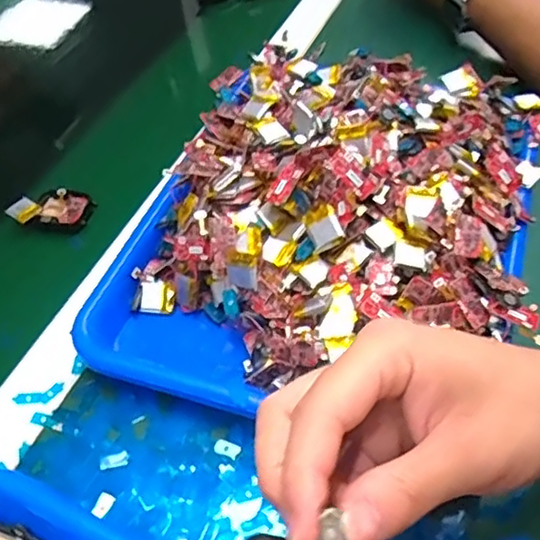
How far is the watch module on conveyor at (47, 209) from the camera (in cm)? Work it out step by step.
Edge pixels: (11, 203), (92, 214)
Actual size: about 6.3 cm
Apparent size = sqrt((92 - 11)^2 + (214 - 203)^2) = 82 px
Focal length: about 590 px
Depth = focal length * actual size / apparent size = 590 * 6.3 / 82 = 45.3 cm
